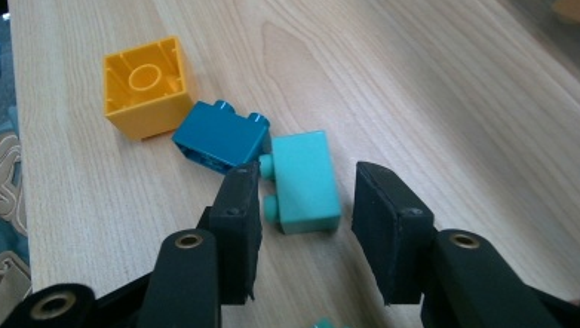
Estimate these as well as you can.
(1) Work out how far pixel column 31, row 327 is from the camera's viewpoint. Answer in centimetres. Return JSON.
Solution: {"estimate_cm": 4.8}
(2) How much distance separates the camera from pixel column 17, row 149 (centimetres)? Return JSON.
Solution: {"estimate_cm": 22.7}
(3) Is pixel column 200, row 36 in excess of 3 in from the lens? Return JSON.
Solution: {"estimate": true}
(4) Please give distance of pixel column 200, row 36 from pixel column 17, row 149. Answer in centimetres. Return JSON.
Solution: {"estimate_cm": 17.5}
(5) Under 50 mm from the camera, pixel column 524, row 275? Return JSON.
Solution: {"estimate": false}
